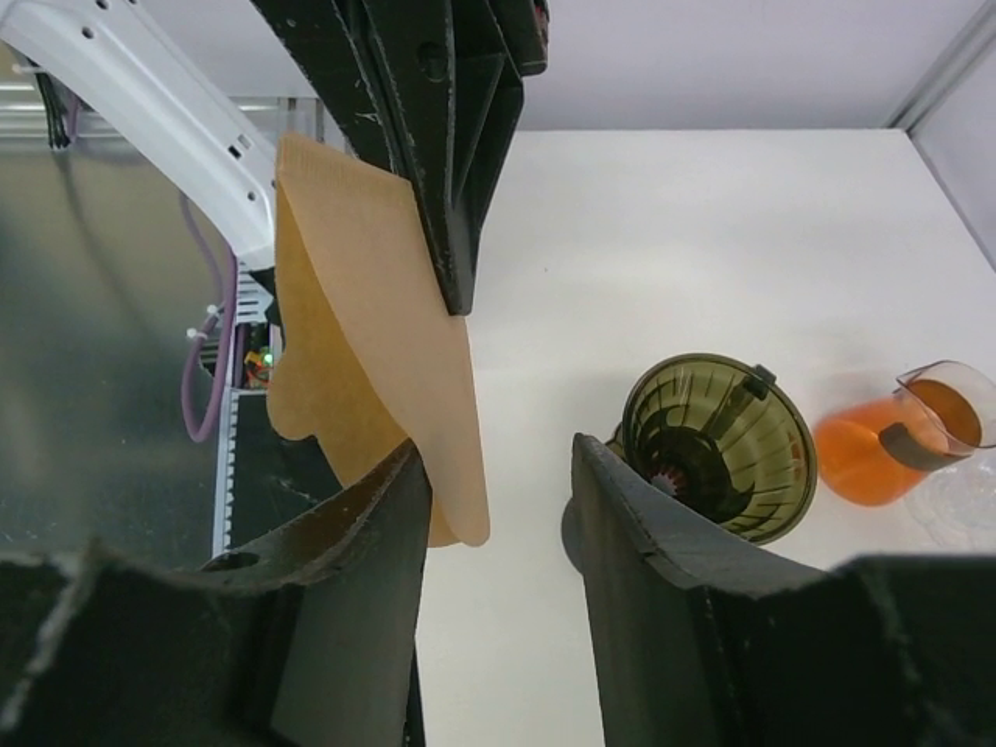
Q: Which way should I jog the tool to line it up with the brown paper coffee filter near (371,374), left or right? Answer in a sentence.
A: In the photo, the brown paper coffee filter near (371,374) is found to the left of the gripper.
